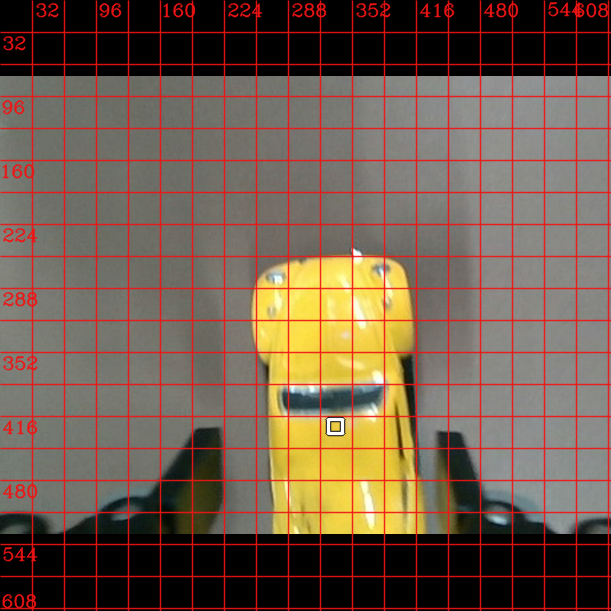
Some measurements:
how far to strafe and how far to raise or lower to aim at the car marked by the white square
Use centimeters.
0.2 cm right, 1.8 cm up

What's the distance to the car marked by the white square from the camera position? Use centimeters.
14.2 cm

